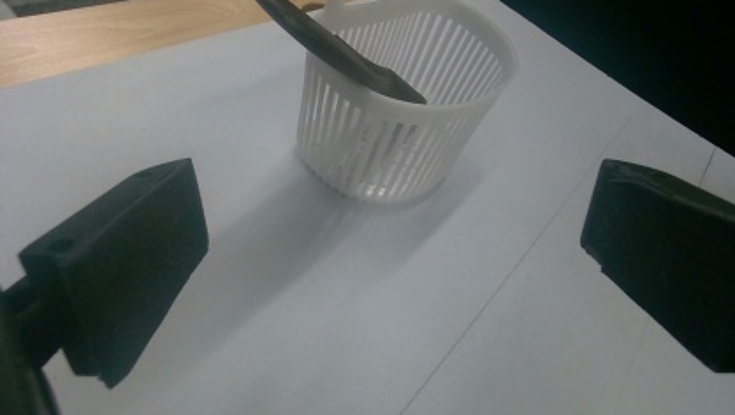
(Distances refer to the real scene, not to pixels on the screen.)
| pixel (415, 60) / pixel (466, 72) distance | 1.7 inches. |
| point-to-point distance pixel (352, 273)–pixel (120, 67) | 8.8 inches. |
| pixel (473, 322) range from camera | 9.1 inches. |
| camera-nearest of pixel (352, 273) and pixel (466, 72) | Pixel (352, 273). |
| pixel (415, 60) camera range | 11.5 inches. |
